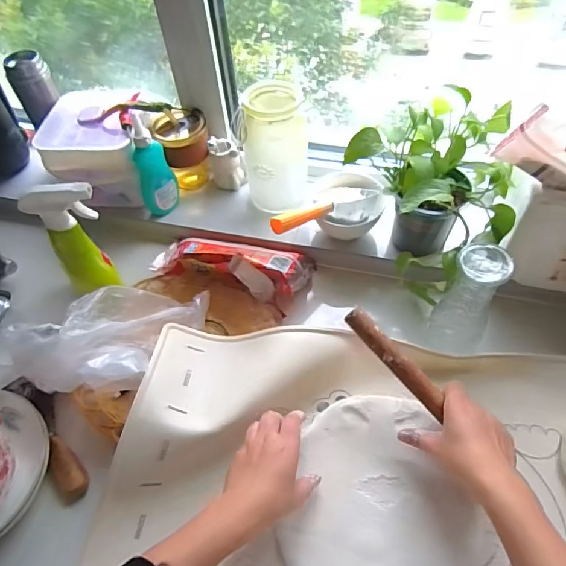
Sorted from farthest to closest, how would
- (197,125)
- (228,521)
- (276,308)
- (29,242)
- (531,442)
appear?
(29,242)
(197,125)
(276,308)
(531,442)
(228,521)

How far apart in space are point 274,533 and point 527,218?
46.8 cm

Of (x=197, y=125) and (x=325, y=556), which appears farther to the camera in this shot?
(x=197, y=125)

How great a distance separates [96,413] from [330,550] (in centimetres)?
31.8

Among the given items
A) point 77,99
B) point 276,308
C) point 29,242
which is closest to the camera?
point 276,308

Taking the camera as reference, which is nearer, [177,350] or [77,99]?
[177,350]

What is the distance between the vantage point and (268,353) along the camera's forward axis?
0.599 meters

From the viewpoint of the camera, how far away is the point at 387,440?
54.2cm

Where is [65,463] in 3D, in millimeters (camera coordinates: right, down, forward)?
(-258, 214, 538)

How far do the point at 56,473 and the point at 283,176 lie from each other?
0.516m

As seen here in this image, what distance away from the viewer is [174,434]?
515mm

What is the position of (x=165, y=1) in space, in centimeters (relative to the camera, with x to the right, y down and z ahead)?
(-16.0, -38.3, 61.8)

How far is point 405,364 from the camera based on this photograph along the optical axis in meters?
0.513

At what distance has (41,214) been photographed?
568 mm

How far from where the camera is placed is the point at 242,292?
2.121ft

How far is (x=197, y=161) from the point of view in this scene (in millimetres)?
740

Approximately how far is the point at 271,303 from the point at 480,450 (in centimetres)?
33.7

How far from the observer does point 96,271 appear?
0.641m

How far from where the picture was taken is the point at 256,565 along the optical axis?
1.576ft

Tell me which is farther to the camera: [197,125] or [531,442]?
[197,125]

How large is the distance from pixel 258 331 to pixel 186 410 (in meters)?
0.145

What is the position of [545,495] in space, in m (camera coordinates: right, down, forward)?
(0.294, 0.237, 0.508)

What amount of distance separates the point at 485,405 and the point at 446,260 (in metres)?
0.274
